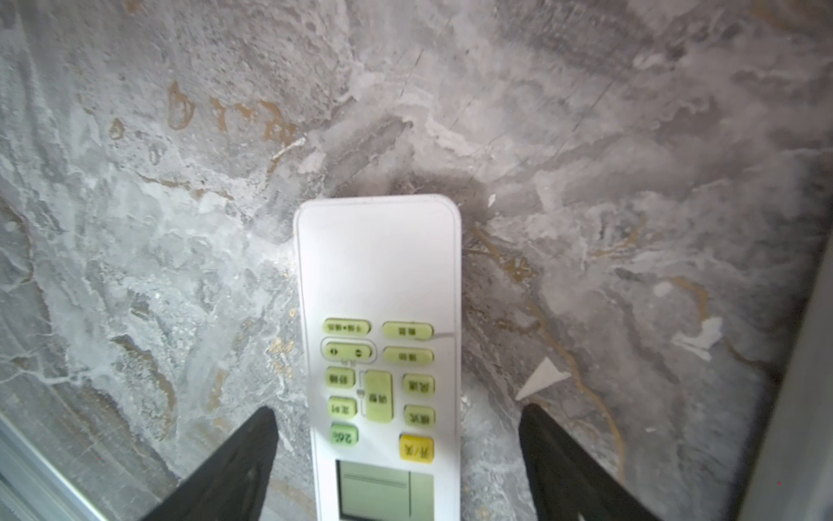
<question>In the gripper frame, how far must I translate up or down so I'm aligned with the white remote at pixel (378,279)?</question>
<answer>up: 0.039 m</answer>
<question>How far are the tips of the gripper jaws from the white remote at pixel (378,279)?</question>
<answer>0.044 m</answer>
